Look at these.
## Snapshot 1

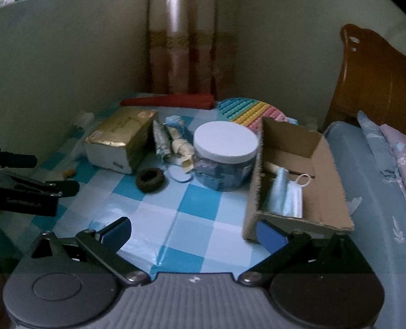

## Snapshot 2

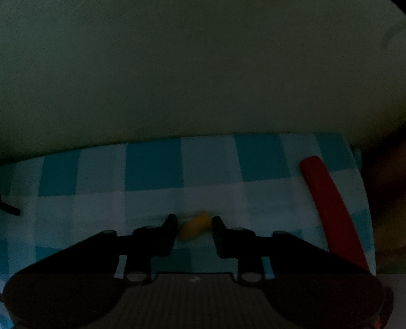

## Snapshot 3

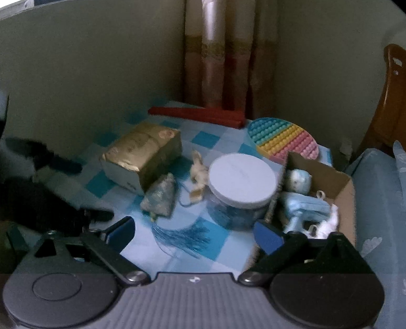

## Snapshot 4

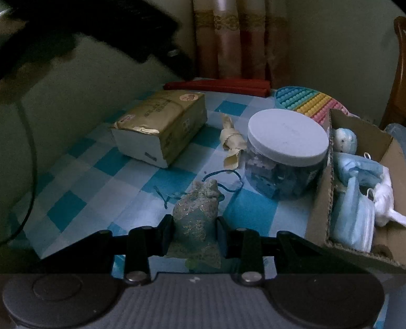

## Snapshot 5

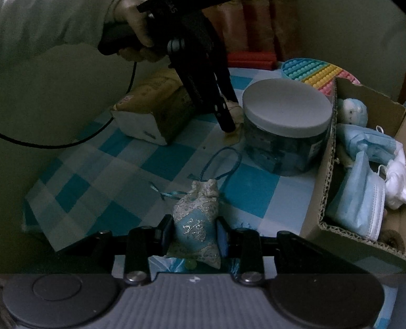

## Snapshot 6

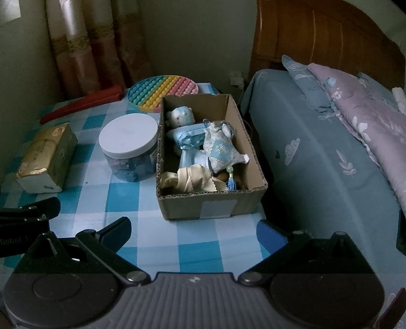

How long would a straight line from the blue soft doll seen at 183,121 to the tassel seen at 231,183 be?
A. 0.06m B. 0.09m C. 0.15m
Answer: C
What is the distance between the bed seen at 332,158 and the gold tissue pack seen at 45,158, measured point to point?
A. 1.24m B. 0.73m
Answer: B
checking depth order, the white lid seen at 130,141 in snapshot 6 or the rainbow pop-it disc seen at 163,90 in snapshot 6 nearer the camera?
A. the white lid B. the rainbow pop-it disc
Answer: A
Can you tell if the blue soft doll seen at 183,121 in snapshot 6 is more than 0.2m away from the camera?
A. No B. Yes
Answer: B
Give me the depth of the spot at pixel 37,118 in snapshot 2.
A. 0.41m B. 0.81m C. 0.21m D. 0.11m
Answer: D
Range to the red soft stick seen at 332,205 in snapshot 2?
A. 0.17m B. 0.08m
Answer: A
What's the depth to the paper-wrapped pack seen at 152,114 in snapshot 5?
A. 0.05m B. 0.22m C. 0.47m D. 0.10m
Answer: B
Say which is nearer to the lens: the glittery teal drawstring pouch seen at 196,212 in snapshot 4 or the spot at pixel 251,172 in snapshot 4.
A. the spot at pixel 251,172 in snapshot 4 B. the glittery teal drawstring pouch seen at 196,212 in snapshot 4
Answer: B
